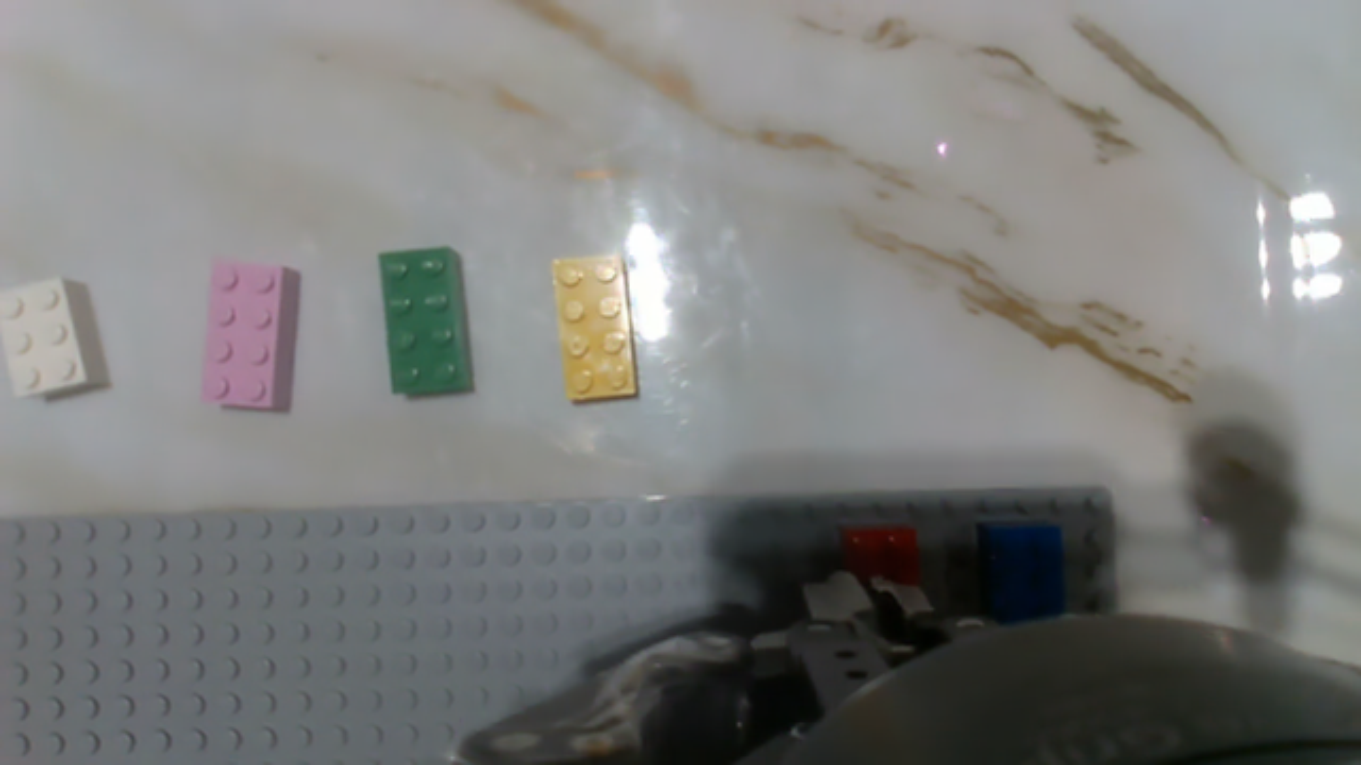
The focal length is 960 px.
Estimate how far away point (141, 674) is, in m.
0.220
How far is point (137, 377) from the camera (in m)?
0.223
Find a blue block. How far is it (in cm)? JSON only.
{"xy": [1017, 549], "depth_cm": 21.1}
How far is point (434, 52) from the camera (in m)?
0.225
